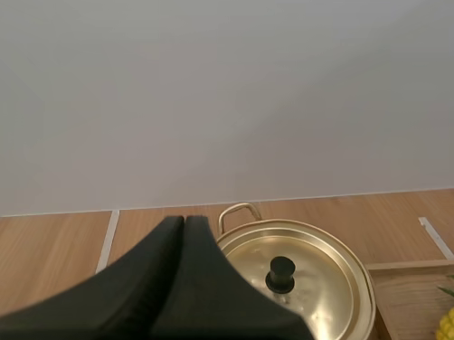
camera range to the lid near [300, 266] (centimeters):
35
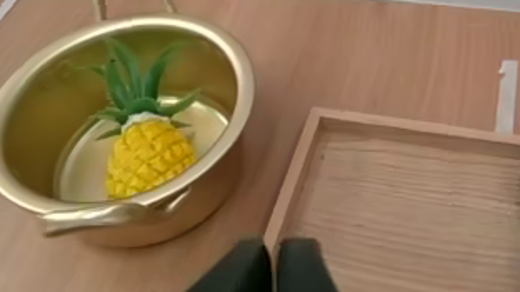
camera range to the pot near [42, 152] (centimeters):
43
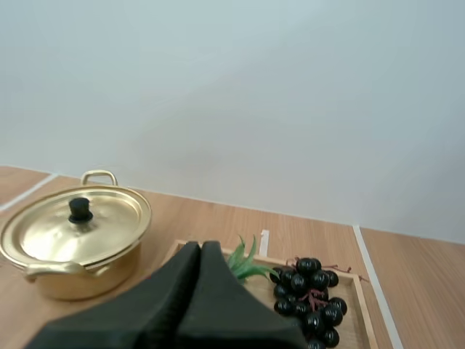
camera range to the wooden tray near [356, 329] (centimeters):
33
